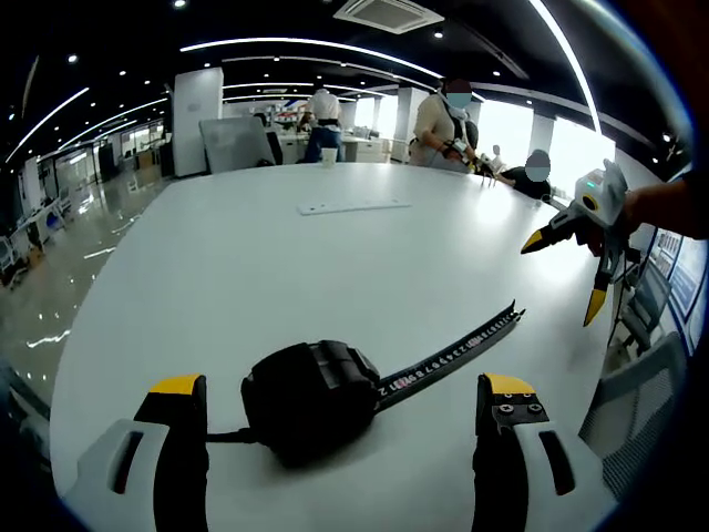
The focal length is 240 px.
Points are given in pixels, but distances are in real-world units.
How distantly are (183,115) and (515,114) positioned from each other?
5929 millimetres

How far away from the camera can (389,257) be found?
379 millimetres

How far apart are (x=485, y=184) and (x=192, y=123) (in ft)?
13.153

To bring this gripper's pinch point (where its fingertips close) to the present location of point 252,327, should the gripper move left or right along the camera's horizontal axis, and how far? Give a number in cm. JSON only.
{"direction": "left", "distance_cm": 10.8}

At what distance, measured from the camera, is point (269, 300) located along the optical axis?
272 millimetres

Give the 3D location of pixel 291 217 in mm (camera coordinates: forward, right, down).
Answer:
(481, -122, -119)

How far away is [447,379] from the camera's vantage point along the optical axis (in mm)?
202

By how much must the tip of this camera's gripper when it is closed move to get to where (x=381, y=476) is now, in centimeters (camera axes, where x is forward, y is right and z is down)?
(1.1, 2.1, 9.2)

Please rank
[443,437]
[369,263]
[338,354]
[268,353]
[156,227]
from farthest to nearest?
[156,227]
[369,263]
[268,353]
[443,437]
[338,354]

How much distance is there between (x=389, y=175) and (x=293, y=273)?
30.77 inches

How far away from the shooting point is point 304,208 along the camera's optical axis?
20.62 inches

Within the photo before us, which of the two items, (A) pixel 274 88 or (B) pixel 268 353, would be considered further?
(A) pixel 274 88

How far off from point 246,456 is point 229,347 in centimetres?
11.3

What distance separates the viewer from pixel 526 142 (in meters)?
3.001

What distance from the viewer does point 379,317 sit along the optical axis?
0.875ft

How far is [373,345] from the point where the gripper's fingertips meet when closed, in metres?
0.121

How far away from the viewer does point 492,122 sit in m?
3.496

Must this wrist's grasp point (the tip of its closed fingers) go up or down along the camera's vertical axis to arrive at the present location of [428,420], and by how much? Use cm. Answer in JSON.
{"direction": "down", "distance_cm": 6.8}

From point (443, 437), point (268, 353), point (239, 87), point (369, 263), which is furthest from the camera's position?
point (239, 87)

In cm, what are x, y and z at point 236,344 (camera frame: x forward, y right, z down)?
(21.4, -11.5, 7.2)

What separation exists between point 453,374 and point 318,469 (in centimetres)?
15.6

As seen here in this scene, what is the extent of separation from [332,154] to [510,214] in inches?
30.07

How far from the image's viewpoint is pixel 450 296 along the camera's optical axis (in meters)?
0.310

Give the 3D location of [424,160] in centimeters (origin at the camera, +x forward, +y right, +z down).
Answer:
(133.6, 48.3, -72.9)

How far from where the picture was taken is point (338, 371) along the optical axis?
115 mm

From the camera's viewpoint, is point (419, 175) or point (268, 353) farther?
point (419, 175)

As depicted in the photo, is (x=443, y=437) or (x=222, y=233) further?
(x=222, y=233)
